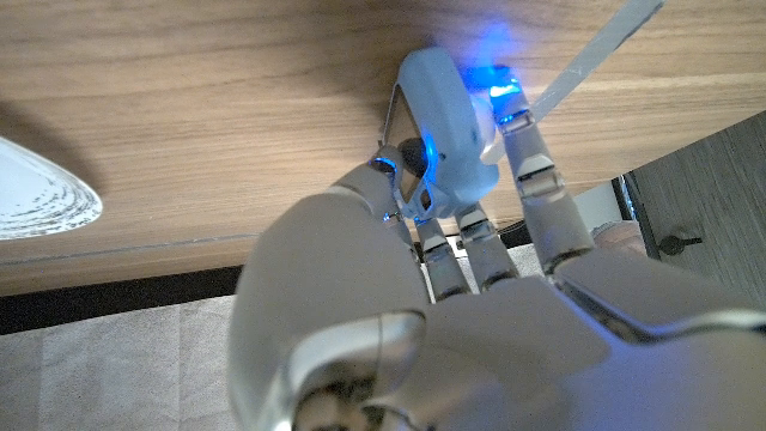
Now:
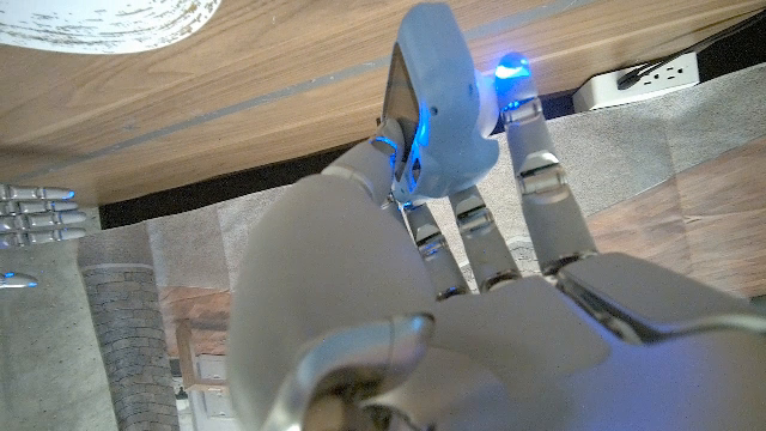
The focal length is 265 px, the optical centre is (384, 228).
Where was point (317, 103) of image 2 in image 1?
[201, 248]
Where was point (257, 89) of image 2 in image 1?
[128, 243]
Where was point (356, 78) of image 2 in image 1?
[241, 238]
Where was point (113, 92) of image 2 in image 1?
out of view
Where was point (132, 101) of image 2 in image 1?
out of view
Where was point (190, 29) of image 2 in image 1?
[44, 232]
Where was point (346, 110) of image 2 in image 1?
[234, 251]
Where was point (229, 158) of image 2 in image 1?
[80, 278]
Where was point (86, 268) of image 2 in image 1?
out of view
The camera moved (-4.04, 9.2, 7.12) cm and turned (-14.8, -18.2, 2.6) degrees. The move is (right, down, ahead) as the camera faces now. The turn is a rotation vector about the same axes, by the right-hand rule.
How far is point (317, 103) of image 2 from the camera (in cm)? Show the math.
Same point in image 1: (201, 248)
Lens distortion: small, but non-square pixels can throw off triangulation
Depth ≈ 38.4 cm
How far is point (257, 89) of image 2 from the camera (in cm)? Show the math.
Same point in image 1: (128, 243)
Lens distortion: small, but non-square pixels can throw off triangulation
Depth ≈ 32.6 cm
